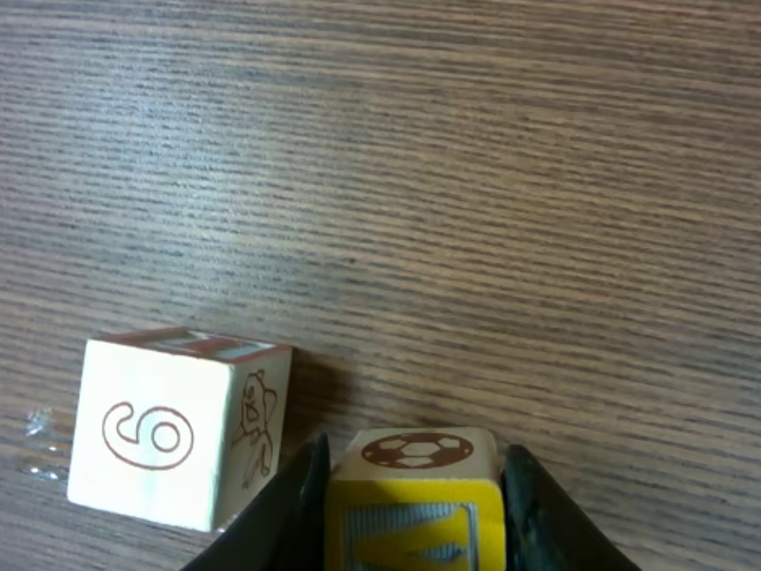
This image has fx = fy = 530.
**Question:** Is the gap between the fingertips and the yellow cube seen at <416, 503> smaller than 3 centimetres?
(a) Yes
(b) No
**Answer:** (a) Yes

